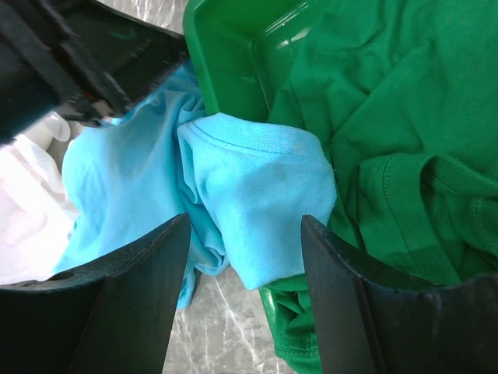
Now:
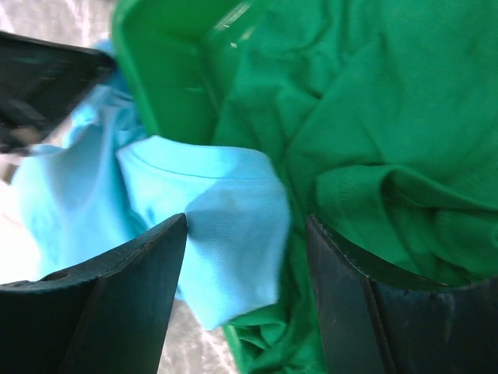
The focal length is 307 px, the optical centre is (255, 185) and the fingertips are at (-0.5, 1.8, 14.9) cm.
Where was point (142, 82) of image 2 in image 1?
[207, 66]
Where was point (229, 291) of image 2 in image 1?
[275, 255]
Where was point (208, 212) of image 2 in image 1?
[261, 183]
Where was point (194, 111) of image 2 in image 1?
[248, 98]
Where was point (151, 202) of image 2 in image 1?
[208, 172]
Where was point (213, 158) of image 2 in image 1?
[271, 135]
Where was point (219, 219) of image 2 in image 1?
[271, 190]
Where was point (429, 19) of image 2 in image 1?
[478, 27]
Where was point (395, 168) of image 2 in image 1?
[436, 156]
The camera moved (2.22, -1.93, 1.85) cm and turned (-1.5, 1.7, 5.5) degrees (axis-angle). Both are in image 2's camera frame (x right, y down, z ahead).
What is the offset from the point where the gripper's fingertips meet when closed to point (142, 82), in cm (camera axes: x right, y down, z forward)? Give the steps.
Match in image 1: (207, 66)
Lens distortion: small
Without the rotation = (207, 66) rotated by (1.5, -1.7, -5.5) degrees = (185, 62)
Shift in x = 185 - 142 = 43 px
Pixels from centre = 185 - 255 = -70 px
Depth = (focal length * move right - pixels from centre * move ahead) / shift = (307 * 2.22 - (-70) * 1.85) / 43 = (681.54 - (-129.5)) / 43 = 811.04 / 43 = 18.9 cm
Right of the camera = (x - centre x) * depth / focal length = (142 - 255) * 18.9 / 307 = -7.0 cm
Down from the camera = (y - centre y) * depth / focal length = (82 - 185) * 18.9 / 307 = -6.3 cm
From the fingertips = (right, down, depth) - fingertips = (-7.0, -6.3, 18.9) - (-0.5, 1.8, 14.9) = (-6.5, -8.1, 4.0) cm
If I closed now, would that point be between the fingertips? no
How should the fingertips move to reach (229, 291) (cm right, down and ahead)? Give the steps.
Match in image 1: (275, 255)
Lens distortion: small
Without the rotation = (275, 255) rotated by (1.5, -1.7, -5.5) degrees = (272, 245)
Shift in y = 245 - 291 = -46 px
Pixels from centre = 245 - 185 = 60 px
Depth = (focal length * move down - pixels from centre * move ahead) / shift = (307 * (-1.93) - 60 * 1.85) / (-46) = (-592.51 - 111) / (-46) = -703.51 / (-46) = 15.3 cm
Right of the camera = (x - centre x) * depth / focal length = (229 - 255) * 15.3 / 307 = -1.3 cm
Down from the camera = (y - centre y) * depth / focal length = (291 - 185) * 15.3 / 307 = 5.3 cm
From the fingertips = (right, down, depth) - fingertips = (-1.3, 5.3, 15.3) - (-0.5, 1.8, 14.9) = (-0.8, 3.5, 0.4) cm
If I closed now, would that point be between the fingertips? no
